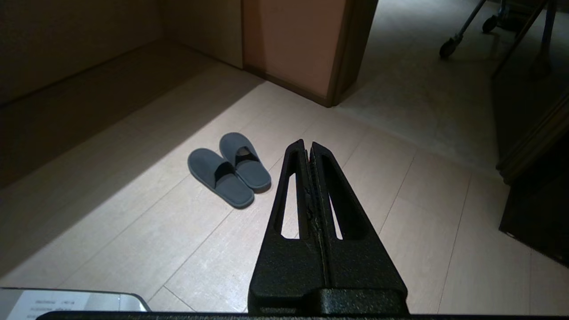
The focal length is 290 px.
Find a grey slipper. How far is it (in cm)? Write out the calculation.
Location: (212, 170)
Edge pixels: (211, 190), (231, 164)
Apparent size = √((231 - 211)² + (190 - 164)²) = 33 px
Actual size ≈ 10.2 cm
Distance = focal length × actual size / apparent size = 290 × 10.2 / 33 = 89.6 cm
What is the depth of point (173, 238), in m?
0.781
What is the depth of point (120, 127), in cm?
104.7
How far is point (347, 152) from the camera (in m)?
1.064
